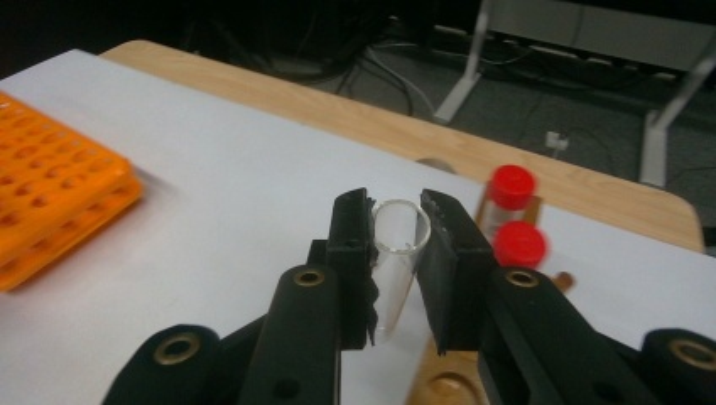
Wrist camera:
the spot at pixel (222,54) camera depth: 1525 mm
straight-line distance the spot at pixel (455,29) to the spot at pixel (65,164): 2069 mm
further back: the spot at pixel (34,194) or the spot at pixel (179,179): The spot at pixel (179,179)
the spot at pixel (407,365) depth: 239 mm
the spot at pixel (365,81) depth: 1693 mm
